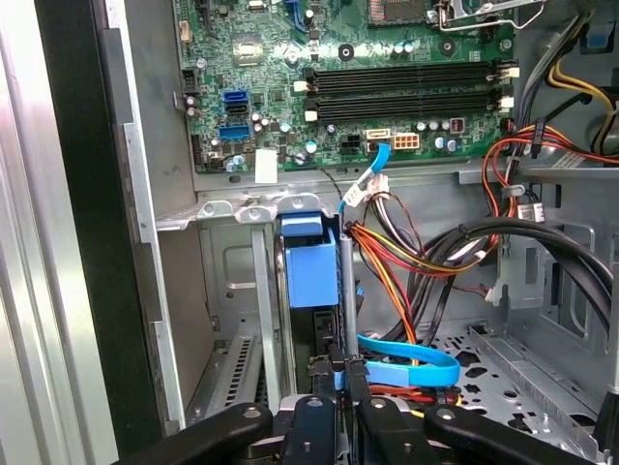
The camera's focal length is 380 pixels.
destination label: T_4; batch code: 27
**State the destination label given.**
T_4

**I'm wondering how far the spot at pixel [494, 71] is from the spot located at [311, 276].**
22.0 cm

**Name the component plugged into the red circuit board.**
The circuit board is green, not red.

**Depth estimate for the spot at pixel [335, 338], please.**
17.3 cm.

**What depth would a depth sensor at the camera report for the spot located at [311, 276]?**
Maybe 16.1 cm.

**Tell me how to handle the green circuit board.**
Hold it by the edges and avoid static.

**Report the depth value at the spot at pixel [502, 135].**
About 29.1 cm.

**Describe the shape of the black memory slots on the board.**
They are long, thin, straight bars.

